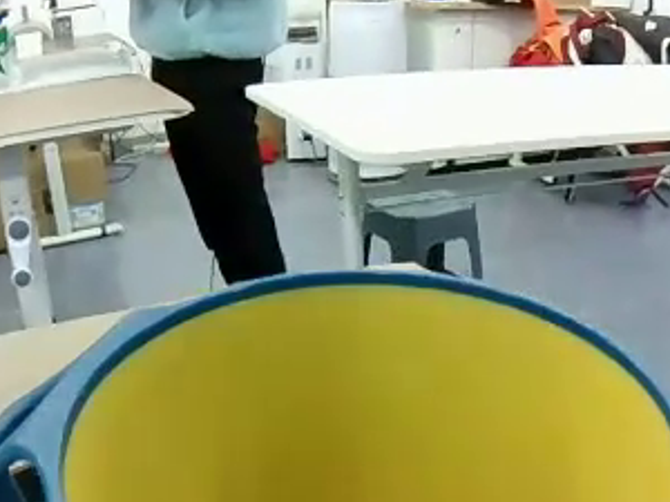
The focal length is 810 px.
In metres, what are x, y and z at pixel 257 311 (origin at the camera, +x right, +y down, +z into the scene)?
(-0.011, 0.009, 0.118)

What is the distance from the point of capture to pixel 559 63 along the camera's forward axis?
3.326 metres

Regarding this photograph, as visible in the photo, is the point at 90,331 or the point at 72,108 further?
the point at 72,108

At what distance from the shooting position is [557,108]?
1.153m

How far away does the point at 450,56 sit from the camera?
3608 mm

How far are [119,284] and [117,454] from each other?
106.69 inches

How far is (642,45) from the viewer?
3078 millimetres

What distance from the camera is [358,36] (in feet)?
12.095

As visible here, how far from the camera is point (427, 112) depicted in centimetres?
111.0

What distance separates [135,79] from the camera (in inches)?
60.32

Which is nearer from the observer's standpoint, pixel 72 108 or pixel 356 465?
pixel 356 465

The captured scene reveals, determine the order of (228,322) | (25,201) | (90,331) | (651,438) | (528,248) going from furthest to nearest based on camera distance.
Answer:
(528,248) → (25,201) → (90,331) → (228,322) → (651,438)

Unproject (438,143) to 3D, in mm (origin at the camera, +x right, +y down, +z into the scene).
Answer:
(120, -127, 934)

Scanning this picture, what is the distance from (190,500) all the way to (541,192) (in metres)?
3.731

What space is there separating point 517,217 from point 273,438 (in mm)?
3333

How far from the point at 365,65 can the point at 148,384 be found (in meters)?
3.733

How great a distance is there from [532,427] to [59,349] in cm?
40.6

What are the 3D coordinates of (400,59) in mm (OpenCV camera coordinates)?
(303, -908, 3718)

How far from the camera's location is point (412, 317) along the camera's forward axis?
0.122 m

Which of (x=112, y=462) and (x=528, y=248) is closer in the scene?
(x=112, y=462)

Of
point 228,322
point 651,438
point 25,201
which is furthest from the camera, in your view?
point 25,201

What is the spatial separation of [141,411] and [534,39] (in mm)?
3606

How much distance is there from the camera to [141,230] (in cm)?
322.2
